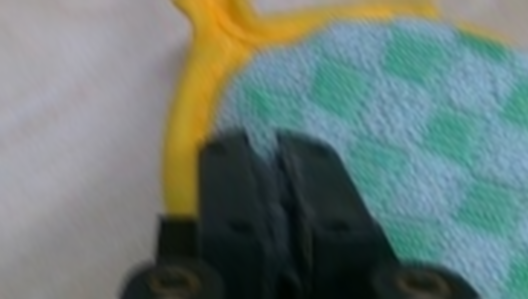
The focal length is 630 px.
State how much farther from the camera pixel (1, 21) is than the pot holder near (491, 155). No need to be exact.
I'd say 27 millimeters.

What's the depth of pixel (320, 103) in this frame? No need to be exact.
Estimated at 135 millimeters.

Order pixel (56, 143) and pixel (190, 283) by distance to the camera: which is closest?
pixel (190, 283)

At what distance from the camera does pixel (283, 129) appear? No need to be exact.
I'd say 134 millimeters.

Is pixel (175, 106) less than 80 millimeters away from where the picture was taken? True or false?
False.

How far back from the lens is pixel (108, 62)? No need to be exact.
That's 157 millimeters.

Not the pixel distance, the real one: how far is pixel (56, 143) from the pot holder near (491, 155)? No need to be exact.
Roughly 98 millimeters.

